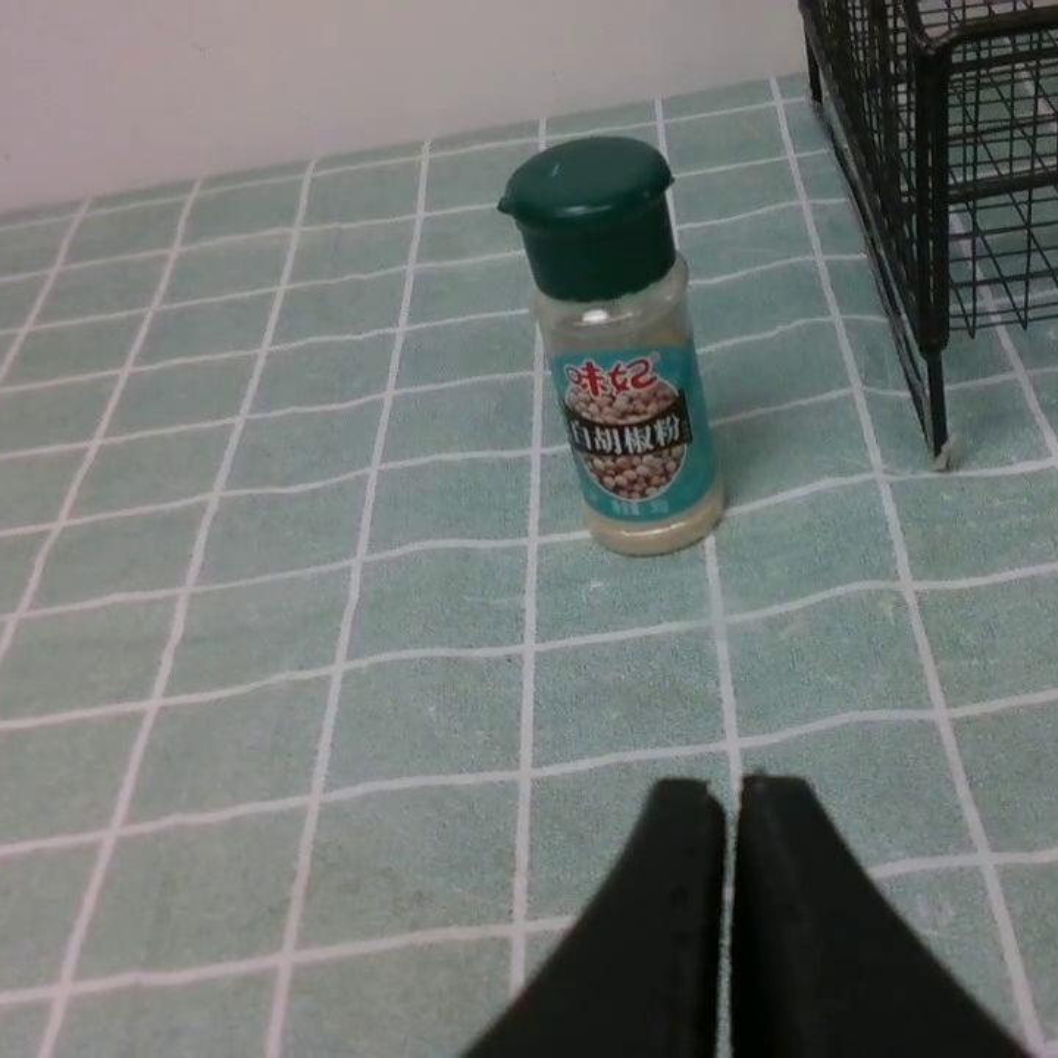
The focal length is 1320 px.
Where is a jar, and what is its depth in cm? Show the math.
Pixel: (620, 344)
Endpoints: (571, 142), (685, 546)
Apparent span = √((685 - 571)² + (546 - 142)²) = 420 px
Physical span ≈ 10.4 cm
Distance from the camera = focal length × physical span / apparent span = 1320 × 10.4 / 420 = 32.7 cm
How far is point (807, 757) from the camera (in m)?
0.29
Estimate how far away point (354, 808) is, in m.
0.30
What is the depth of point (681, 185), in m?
0.50
